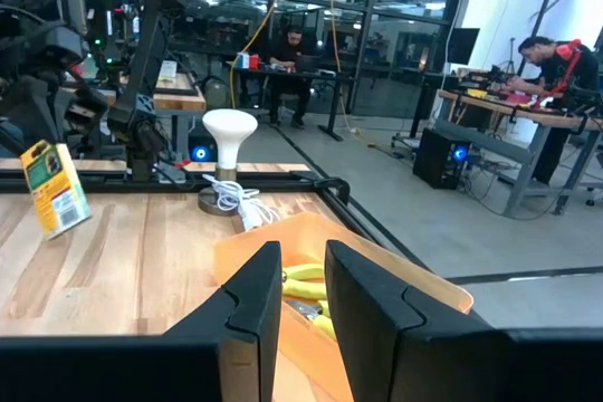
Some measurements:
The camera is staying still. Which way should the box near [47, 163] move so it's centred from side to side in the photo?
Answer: Right
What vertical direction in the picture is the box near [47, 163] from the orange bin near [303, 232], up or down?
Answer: Up
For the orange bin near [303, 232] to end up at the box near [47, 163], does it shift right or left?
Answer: Left
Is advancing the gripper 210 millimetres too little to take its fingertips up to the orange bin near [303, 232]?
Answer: Yes
